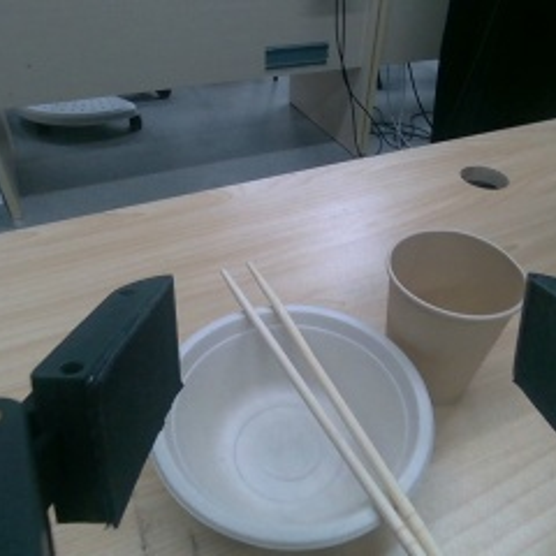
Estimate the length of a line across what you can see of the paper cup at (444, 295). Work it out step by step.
Physical size ≈ 8.0 cm
Opposite edges: (405, 354), (483, 239)
Size in pixels = √((483 - 405)² + (354 - 239)²) = 139 px
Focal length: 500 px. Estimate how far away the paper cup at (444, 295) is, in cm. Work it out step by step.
Depth = focal length · physical size / size in pixels = 500 · 8.0 / 139 = 28.8 cm
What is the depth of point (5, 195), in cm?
139.8
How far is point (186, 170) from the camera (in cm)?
175.8
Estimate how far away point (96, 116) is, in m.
1.831
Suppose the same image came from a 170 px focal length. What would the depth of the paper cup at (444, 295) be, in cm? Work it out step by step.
Depth = focal length · physical size / size in pixels = 170 · 8.0 / 139 = 9.8 cm
